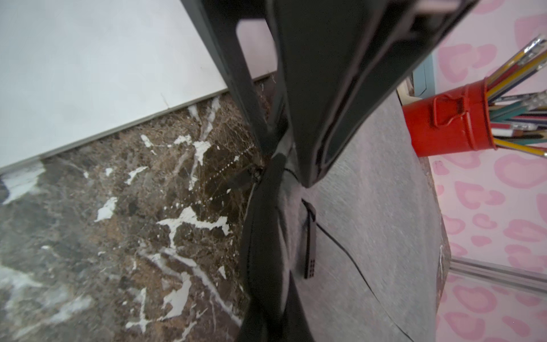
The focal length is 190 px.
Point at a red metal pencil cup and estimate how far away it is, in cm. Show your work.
Position in the image: (447, 119)
Opposite edges: (444, 93), (453, 152)
Size in pixels = √((453 − 444)² + (152 − 93)²) = 60 px
Actual size ≈ 8.4 cm
Depth = focal length × actual size / size in pixels = 190 × 8.4 / 60 = 26.6 cm
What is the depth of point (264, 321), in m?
0.064
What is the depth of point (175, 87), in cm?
13.0
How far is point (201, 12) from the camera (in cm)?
6.1
